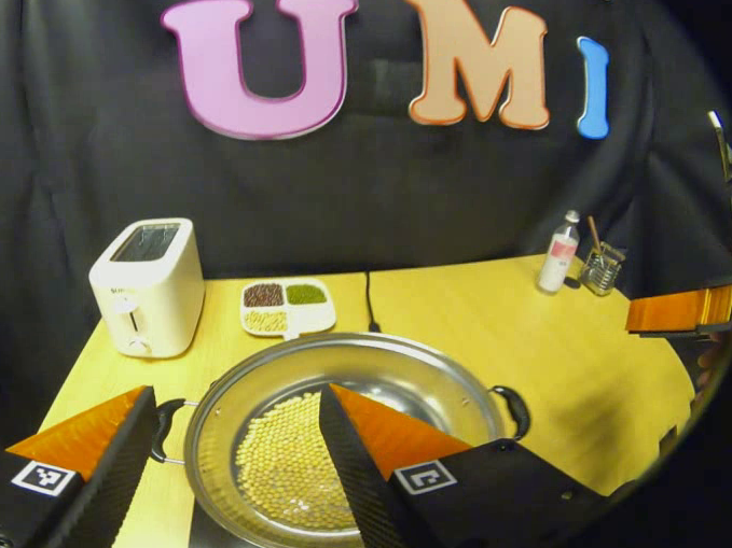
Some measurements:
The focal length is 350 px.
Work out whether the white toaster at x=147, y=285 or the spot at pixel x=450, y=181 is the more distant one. I'd go with the spot at pixel x=450, y=181.
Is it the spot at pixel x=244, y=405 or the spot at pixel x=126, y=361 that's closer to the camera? The spot at pixel x=244, y=405 is closest.
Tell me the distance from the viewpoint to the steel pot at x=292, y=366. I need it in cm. It's 35.9 centimetres away.
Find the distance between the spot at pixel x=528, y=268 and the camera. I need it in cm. Estimated at 81.3 centimetres.
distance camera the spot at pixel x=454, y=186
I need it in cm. 65.7 centimetres from the camera.
